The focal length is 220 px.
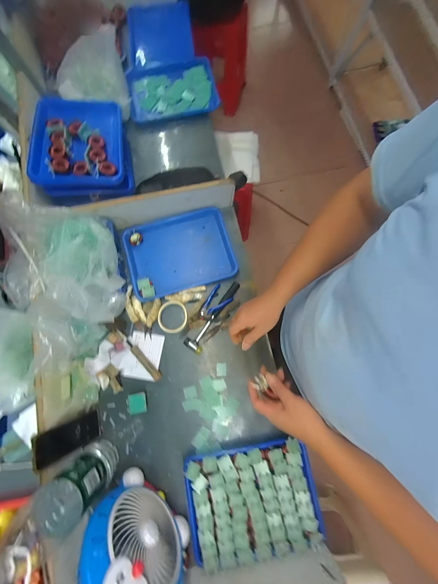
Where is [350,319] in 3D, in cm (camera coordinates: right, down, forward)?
(16.4, 3.4, 28.4)

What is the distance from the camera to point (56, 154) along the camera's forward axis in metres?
0.633

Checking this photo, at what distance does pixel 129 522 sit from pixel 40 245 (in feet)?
2.229

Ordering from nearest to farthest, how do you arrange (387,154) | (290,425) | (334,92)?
1. (387,154)
2. (290,425)
3. (334,92)

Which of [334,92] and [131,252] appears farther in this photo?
[334,92]

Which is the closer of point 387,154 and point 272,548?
point 387,154

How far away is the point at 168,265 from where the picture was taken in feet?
2.385

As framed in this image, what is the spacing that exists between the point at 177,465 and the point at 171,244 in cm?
67.7

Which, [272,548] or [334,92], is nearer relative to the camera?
[272,548]

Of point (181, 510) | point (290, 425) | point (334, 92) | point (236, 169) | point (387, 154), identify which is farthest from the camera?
point (334, 92)

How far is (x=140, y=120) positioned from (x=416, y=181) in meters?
0.940

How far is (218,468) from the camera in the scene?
0.582 metres

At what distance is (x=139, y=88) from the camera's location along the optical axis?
2.904ft

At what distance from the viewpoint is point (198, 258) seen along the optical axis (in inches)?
28.94

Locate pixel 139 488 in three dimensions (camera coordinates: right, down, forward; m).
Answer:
(-0.202, 0.495, 0.554)

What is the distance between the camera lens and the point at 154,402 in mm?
659

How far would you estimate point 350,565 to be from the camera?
873 mm

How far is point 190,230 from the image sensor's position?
2.437 ft

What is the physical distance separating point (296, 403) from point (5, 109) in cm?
112.1

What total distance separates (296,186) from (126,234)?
144.8cm

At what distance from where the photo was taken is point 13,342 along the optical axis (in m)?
0.568

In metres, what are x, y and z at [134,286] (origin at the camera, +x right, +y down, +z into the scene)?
(-0.269, -0.019, 0.689)

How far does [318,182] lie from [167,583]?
2.063 meters
